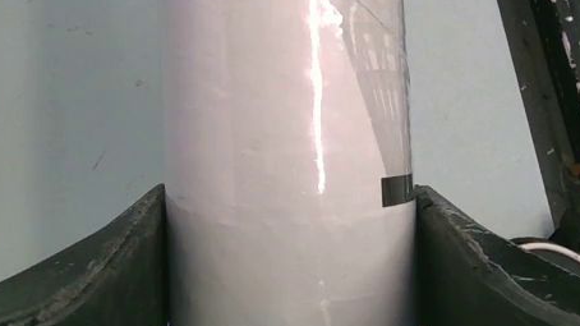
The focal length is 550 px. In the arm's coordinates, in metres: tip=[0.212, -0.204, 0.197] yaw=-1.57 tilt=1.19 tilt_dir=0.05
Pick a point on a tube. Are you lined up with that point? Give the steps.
Tube: pixel (282, 44)
Where the gripper would land if it went straight down: (297, 197)
Gap right in the image ≈ 0.004 m
Gap up in the image ≈ 0.022 m
Image right, in the arm's axes = (cos(yaw), sin(yaw)) = (cos(-1.57), sin(-1.57)) = (0.001, -1.000)
Image up, in the arm's axes = (-sin(yaw), cos(yaw)) = (1.000, 0.001)
Move = gap right * image right + gap up * image up = 0.004 * (0.001, -1.000) + 0.022 * (1.000, 0.001) = (0.022, -0.004) m
Target = tip + move = (0.212, -0.204) + (0.022, -0.004) = (0.234, -0.208) m
Length of the move = sqrt(0.022^2 + (-0.004)^2) = 0.022 m
Lined up (within 0.02 m)? 0.022 >= 0.02, so no
